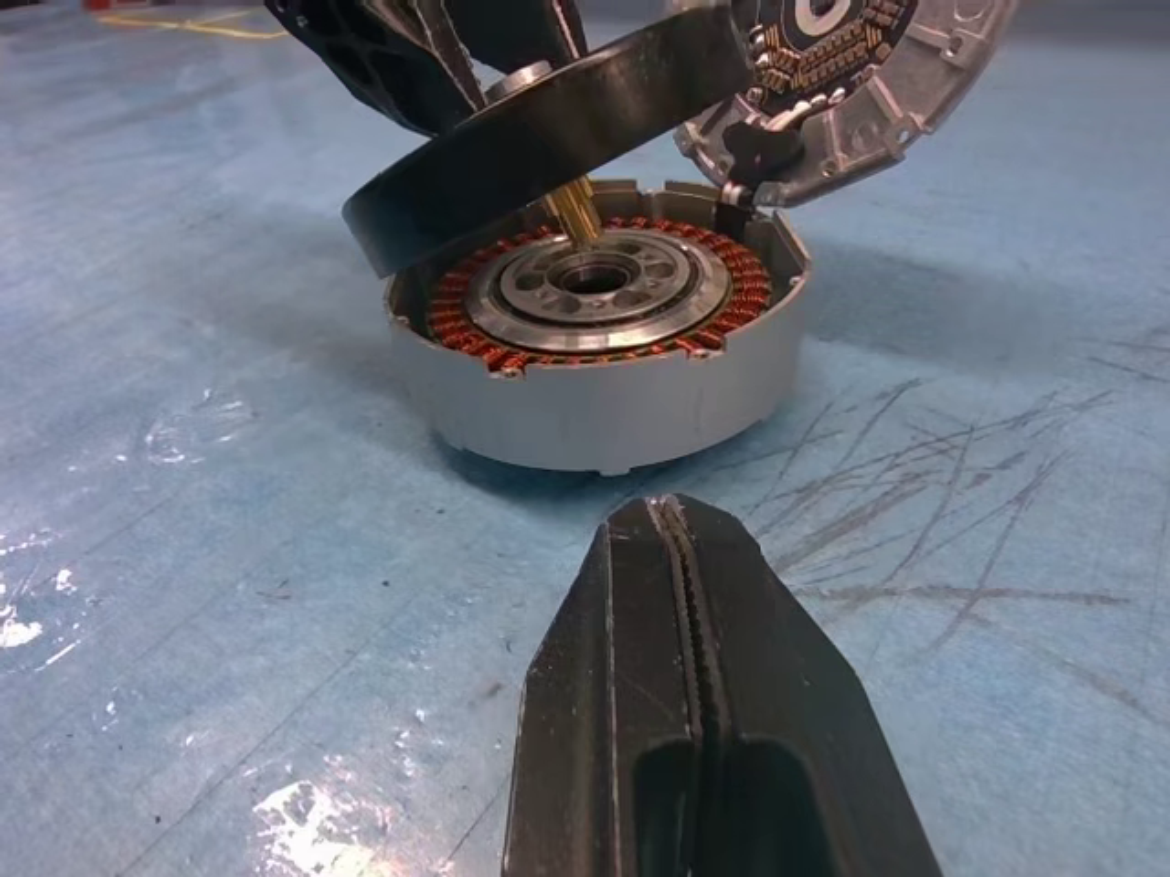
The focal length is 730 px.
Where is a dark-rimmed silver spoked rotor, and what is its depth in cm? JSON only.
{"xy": [551, 137], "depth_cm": 11.6}
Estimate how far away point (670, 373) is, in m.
0.14
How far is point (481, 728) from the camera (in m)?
0.12
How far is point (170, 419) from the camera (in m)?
0.19
